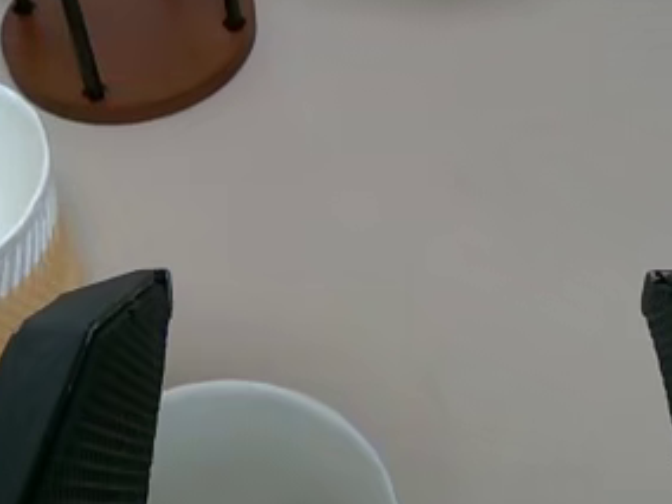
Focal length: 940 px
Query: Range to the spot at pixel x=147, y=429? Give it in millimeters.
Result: Close to 94 millimeters.
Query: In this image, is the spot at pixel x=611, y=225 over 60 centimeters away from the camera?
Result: No
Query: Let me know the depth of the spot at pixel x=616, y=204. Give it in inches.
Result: Maybe 13.1 inches.
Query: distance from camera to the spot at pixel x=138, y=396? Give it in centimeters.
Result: Somewhere near 9.0 centimeters.
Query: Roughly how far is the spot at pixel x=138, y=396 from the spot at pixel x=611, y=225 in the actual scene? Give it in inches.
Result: Approximately 10.4 inches.
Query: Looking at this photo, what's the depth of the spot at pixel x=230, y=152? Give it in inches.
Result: Approximately 13.7 inches.
